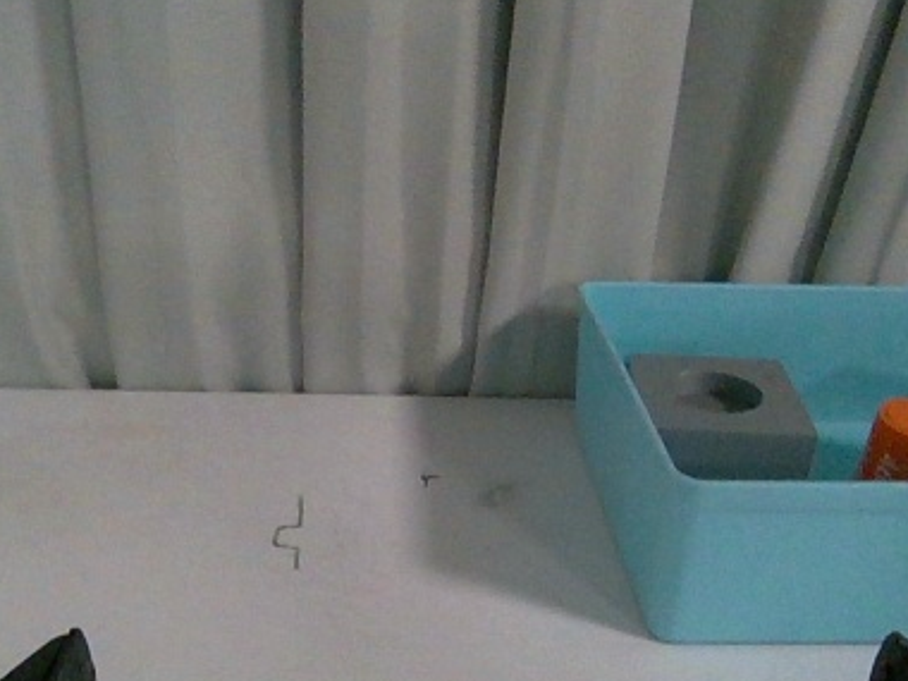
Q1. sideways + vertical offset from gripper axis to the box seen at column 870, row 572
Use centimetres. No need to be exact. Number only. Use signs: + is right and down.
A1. (22, 21)

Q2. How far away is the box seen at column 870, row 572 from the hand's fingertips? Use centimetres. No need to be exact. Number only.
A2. 41

